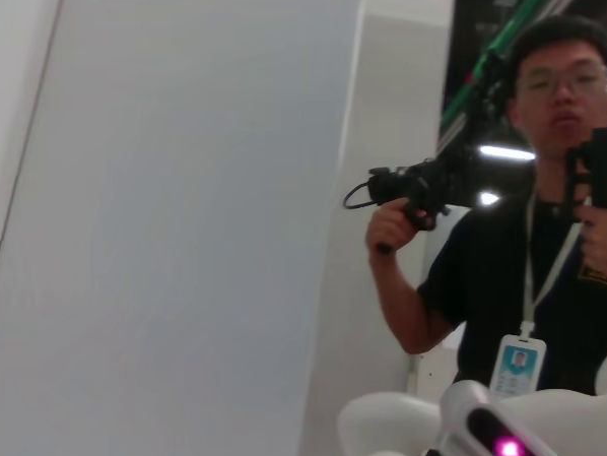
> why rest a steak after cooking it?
Resting lets the juices settle back into the meat so fewer run out when you cut it.
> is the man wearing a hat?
No, his head is bare.
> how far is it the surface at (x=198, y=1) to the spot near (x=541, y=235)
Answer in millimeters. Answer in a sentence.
The straight-line distance between the surface at (x=198, y=1) and the spot near (x=541, y=235) is 573mm.
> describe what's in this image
A man with glasses and a lanyard badge holds black handheld devices beside a large pale grey panel, with a white robot-like part with a glowing pink light at the bottom.
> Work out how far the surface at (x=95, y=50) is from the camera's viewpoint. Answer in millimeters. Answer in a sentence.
Measured from the camera, the surface at (x=95, y=50) is 725mm away.
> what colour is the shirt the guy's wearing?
Black
